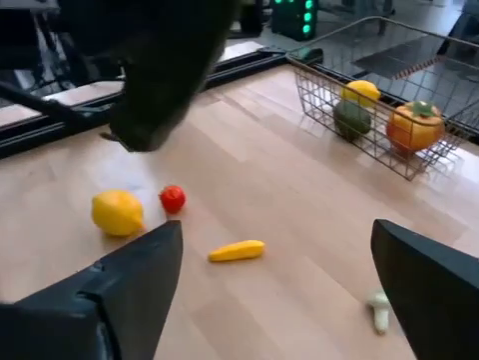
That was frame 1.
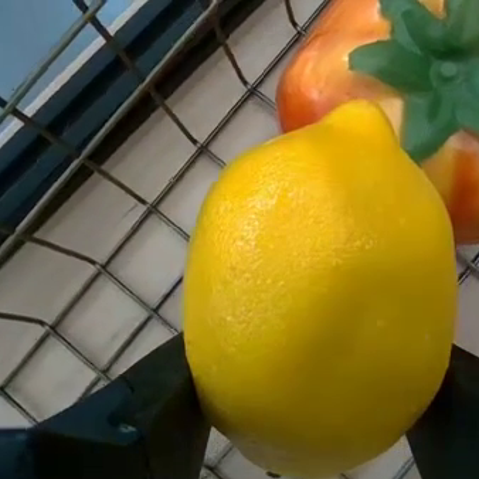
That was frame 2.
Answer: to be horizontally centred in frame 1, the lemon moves right.
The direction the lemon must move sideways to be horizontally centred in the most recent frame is left.
